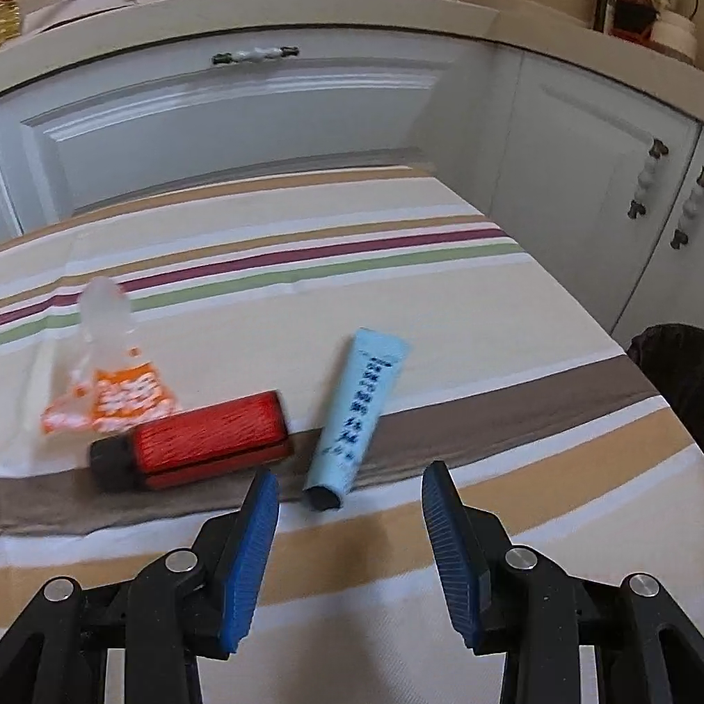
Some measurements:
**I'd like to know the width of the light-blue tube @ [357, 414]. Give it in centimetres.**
1.9 cm.

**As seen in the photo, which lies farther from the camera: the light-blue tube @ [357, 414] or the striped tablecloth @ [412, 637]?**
The light-blue tube.

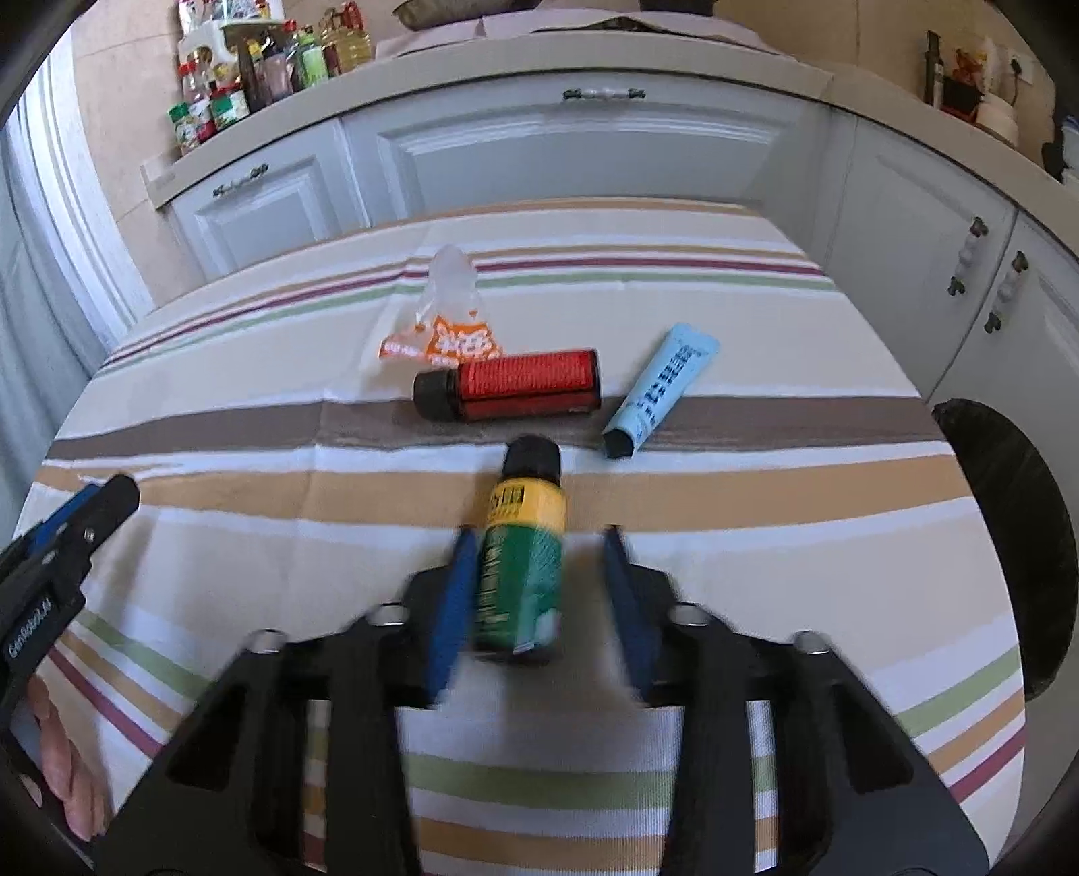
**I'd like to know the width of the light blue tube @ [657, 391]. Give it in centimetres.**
1.7 cm.

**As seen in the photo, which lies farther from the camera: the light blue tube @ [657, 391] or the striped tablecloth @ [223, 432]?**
The striped tablecloth.

